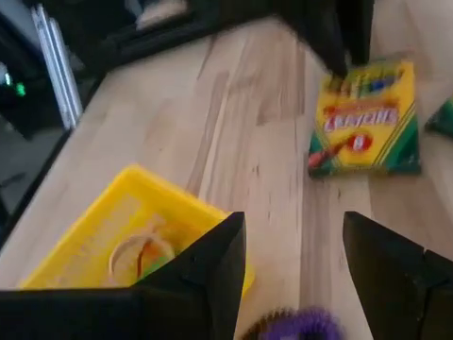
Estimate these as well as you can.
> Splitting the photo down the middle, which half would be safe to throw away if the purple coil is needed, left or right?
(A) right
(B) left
(B) left
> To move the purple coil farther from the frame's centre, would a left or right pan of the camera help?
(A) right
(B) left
(B) left
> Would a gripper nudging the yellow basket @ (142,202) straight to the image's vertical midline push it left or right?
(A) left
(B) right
(B) right
